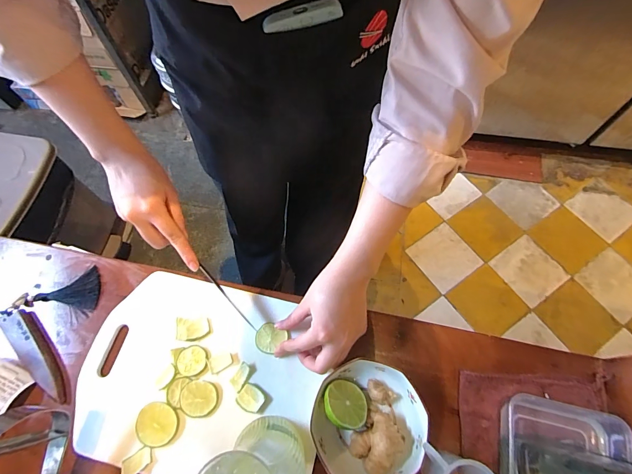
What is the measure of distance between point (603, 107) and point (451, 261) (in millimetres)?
696

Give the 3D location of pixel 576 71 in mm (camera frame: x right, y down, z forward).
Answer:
(893, -568, 1121)

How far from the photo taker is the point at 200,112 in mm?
499

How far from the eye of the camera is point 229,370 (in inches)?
15.23

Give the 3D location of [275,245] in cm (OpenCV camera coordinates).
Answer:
(-11.3, 2.4, 92.0)

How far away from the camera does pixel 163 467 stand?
0.35 m

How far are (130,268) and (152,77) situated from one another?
4.354 ft

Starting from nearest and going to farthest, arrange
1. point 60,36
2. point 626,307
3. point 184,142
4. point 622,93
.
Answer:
point 60,36, point 622,93, point 626,307, point 184,142

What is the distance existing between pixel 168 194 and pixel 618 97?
1.36m

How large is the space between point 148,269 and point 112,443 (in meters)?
0.20

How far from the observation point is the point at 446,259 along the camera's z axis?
47.62 inches

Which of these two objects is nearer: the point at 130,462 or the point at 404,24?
the point at 404,24

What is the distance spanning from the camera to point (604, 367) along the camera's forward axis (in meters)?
0.39

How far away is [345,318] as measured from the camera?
35.1 centimetres

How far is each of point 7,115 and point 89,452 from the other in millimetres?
1952

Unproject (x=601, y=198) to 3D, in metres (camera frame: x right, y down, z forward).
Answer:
(1.170, -0.158, 1.341)

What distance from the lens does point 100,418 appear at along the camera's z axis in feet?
1.24

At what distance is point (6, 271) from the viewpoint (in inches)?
18.85

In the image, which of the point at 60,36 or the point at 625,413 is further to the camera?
the point at 625,413

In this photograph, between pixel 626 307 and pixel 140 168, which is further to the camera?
pixel 626 307

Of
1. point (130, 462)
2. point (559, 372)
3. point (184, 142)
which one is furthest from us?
point (184, 142)

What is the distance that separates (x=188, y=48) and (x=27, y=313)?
399 mm

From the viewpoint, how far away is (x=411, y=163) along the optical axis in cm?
29.8
